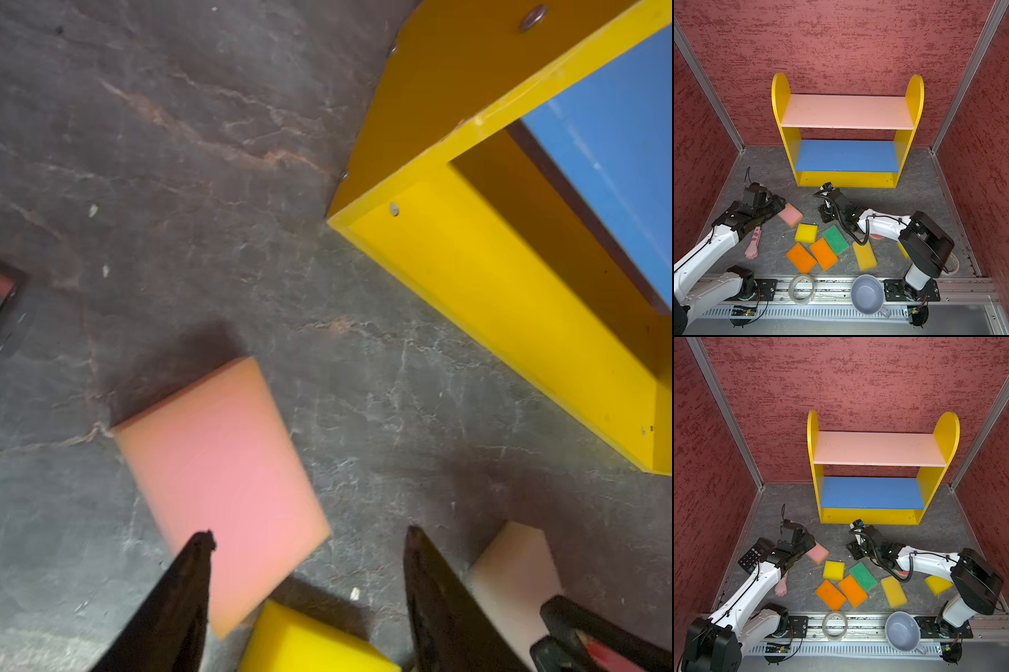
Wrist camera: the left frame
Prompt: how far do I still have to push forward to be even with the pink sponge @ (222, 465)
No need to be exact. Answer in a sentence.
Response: In the gripper's forward direction, the gap from the tips to the pink sponge @ (222, 465) measures 8 cm.

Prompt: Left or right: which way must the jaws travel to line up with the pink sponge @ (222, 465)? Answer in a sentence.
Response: To line up with the pink sponge @ (222, 465), the gripper must shift left.

